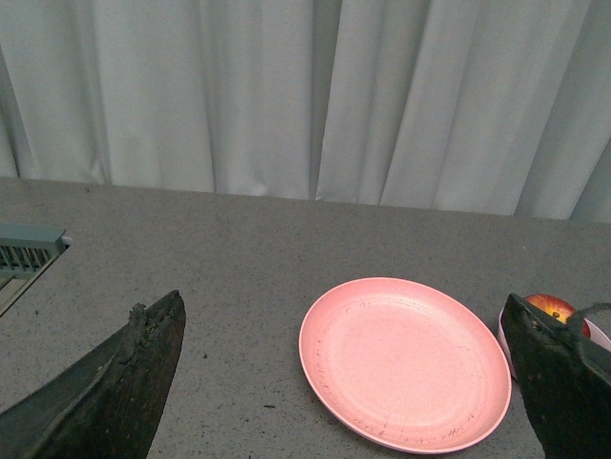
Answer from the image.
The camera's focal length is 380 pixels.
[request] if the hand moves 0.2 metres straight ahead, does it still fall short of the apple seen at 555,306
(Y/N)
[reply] Y
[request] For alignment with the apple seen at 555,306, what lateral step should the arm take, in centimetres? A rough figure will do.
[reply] right by 27 centimetres
